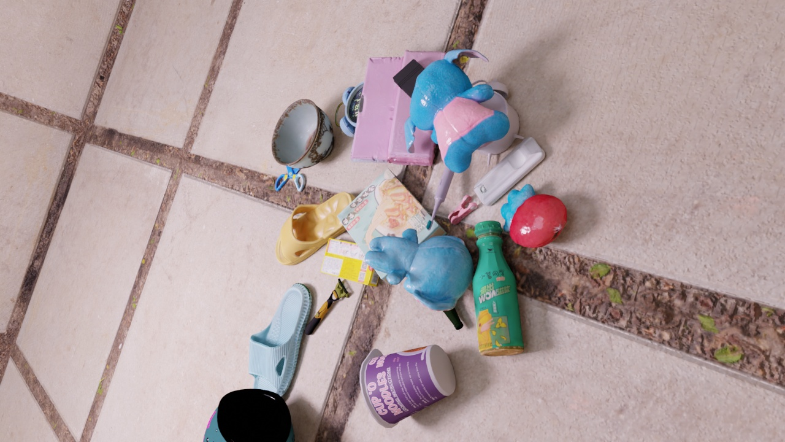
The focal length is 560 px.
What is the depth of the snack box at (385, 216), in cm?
106.9
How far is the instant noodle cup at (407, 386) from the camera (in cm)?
93.0
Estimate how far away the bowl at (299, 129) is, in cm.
128.6
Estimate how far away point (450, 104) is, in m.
0.901
